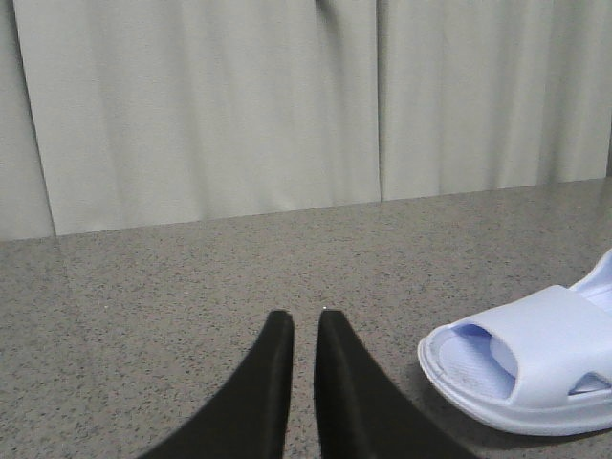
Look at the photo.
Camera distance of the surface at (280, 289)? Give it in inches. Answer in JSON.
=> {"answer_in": 18.1}
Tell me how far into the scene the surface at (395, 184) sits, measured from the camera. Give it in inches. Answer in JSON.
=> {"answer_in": 27.0}
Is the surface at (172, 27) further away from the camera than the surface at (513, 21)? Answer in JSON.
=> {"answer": false}
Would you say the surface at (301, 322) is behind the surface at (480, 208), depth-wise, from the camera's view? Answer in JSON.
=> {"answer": false}
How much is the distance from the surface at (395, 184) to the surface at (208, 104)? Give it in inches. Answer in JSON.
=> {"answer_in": 11.2}
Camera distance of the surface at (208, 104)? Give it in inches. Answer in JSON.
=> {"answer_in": 24.0}
